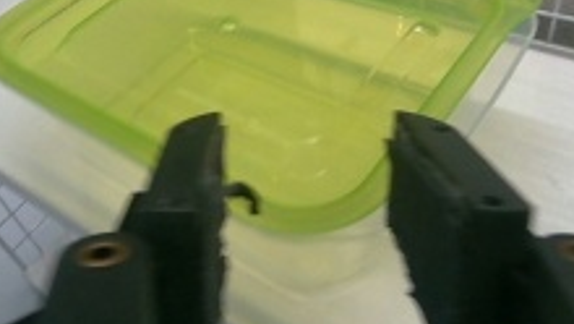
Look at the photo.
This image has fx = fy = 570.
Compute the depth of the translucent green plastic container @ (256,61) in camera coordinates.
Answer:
Somewhere near 18.9 cm.
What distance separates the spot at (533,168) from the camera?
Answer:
The camera is 17.8 cm from the spot at (533,168).
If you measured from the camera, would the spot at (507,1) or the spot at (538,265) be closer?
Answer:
The nearer one is the spot at (538,265).
